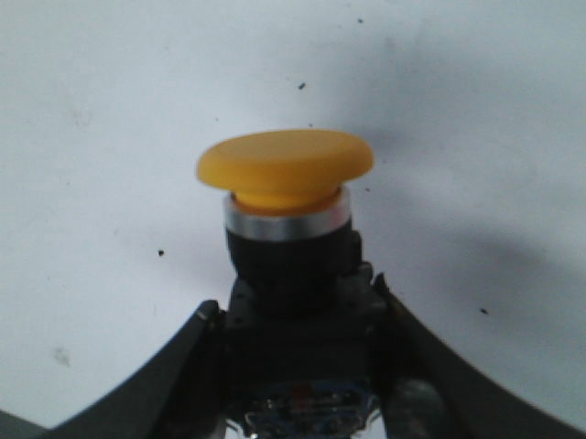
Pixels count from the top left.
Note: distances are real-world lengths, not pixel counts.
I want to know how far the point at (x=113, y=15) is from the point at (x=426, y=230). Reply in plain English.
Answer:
A string stretched from the point at (x=113, y=15) to the point at (x=426, y=230) would measure 0.154 metres.
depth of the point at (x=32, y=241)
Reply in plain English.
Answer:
From the viewpoint of this photo, the point at (x=32, y=241) is 0.214 metres away.
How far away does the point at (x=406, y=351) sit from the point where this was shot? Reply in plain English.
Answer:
The distance from the camera to the point at (x=406, y=351) is 0.086 metres.
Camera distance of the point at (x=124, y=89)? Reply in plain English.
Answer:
From the lens, the point at (x=124, y=89) is about 0.188 metres away.
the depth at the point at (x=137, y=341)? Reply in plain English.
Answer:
The camera sees the point at (x=137, y=341) at a depth of 0.222 metres.
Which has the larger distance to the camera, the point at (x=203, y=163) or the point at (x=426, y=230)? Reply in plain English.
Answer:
For the point at (x=203, y=163) versus the point at (x=426, y=230), the deeper object is the point at (x=426, y=230).
